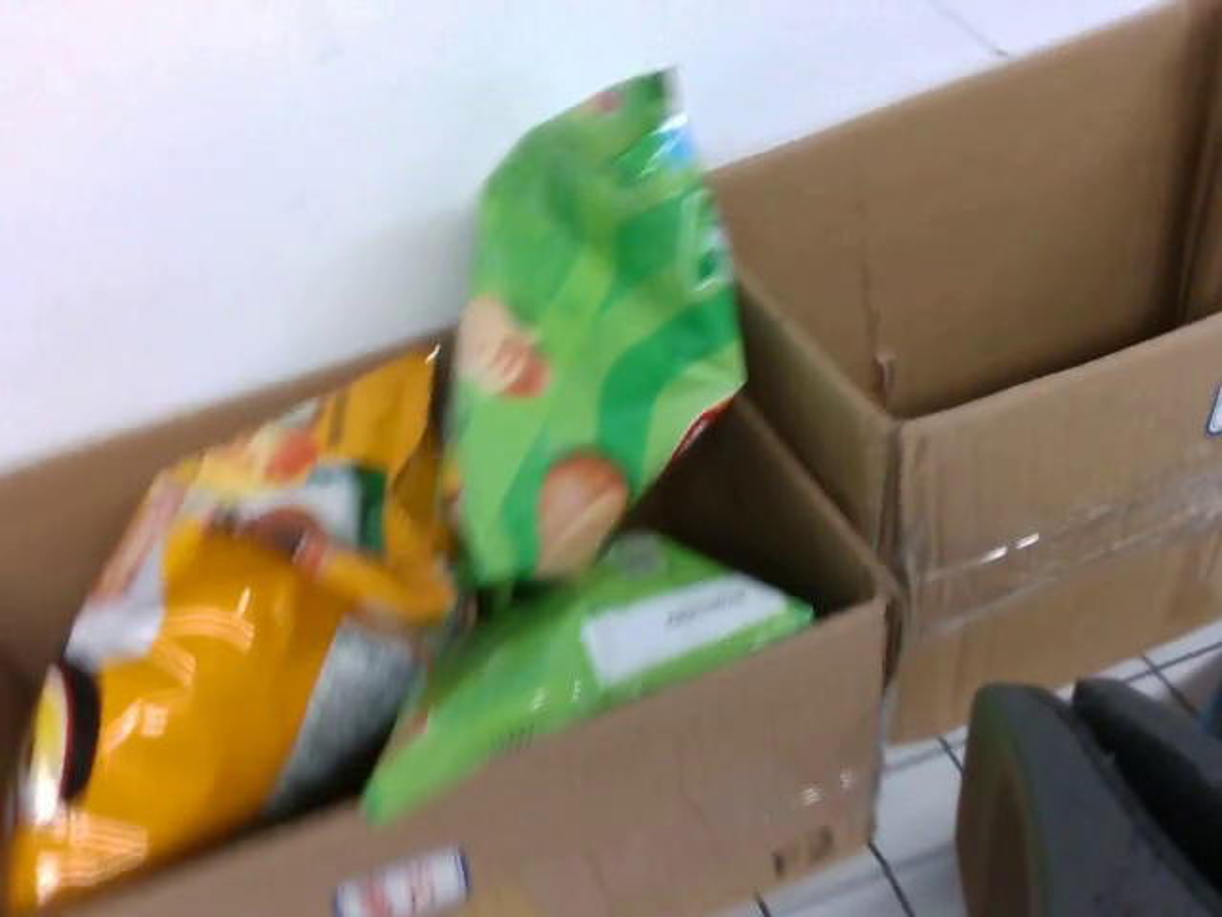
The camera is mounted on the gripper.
Q1. how big is the green chips bag at (600, 344) lengthwise
No need to be exact.
A1. about 0.15 m

Q2. How wide does the hand have to open to take the green chips bag at (600, 344)? No need to be exact.
A2. about 0.09 m

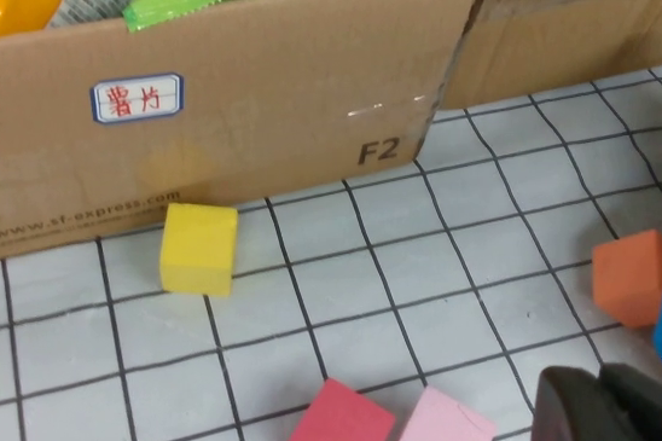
Q3. How wide does the hand have to open to take the yellow cube at (198, 236)? No need to be exact.
A3. about 0.04 m

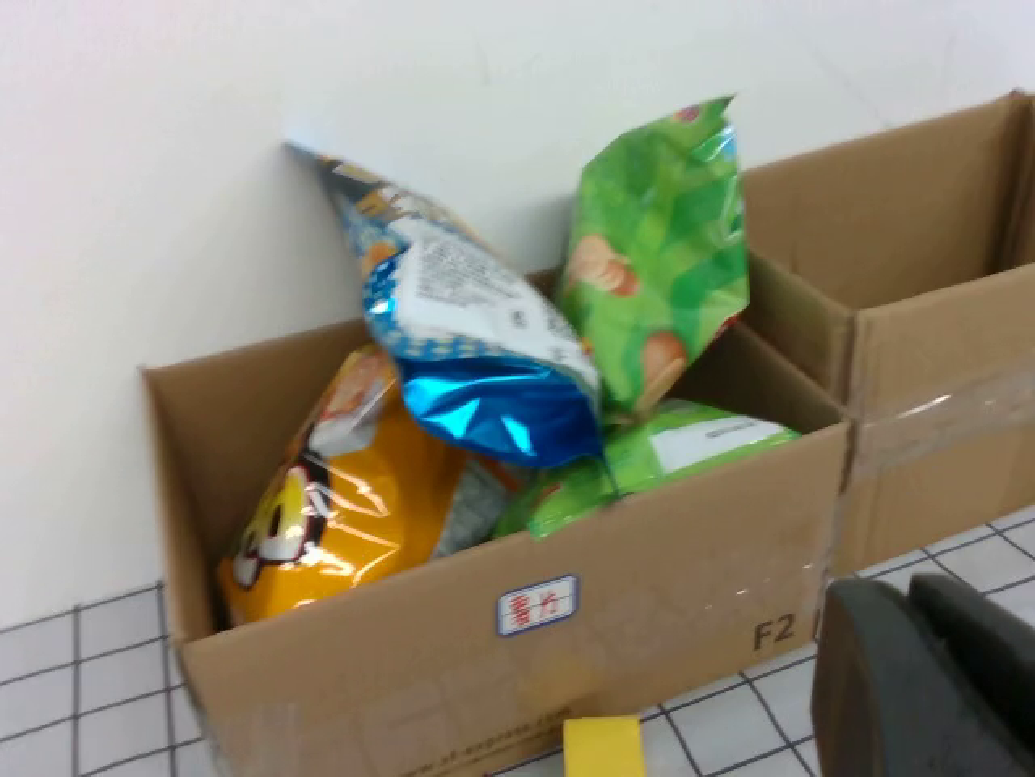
Q4. How wide does the hand have to open to take the packet at (655, 271)? No need to be exact.
A4. about 0.09 m

